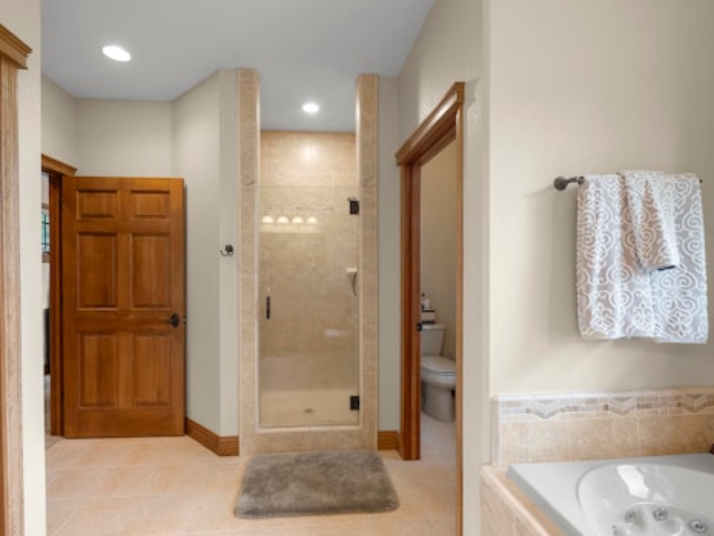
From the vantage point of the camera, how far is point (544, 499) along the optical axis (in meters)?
1.17

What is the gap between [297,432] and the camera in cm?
267

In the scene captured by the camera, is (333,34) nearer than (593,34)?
No

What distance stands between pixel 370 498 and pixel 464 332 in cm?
113

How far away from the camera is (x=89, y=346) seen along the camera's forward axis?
109 inches

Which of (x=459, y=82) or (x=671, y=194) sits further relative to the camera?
(x=459, y=82)

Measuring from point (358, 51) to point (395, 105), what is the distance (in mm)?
465

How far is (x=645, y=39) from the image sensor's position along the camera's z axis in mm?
1534

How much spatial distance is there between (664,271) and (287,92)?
2.59 meters

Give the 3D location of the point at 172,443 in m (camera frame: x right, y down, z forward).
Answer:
(-1.35, 1.28, 2.72)

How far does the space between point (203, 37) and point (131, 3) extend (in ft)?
1.34

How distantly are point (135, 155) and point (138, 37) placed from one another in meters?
0.99

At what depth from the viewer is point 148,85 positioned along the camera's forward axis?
2.80 metres

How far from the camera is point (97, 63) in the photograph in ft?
8.15

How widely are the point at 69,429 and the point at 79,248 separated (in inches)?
53.2

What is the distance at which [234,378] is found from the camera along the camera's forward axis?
8.56ft

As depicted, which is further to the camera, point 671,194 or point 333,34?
point 333,34

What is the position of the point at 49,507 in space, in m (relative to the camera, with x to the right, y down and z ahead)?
(-1.63, 1.27, 1.91)

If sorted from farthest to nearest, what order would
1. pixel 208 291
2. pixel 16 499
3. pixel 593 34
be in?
1. pixel 208 291
2. pixel 593 34
3. pixel 16 499

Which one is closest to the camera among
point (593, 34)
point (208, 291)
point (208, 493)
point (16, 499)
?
point (16, 499)

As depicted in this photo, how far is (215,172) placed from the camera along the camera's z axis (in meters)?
2.67

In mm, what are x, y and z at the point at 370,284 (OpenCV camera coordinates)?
(81, 124, 2760)

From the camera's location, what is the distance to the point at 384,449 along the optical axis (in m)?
2.73
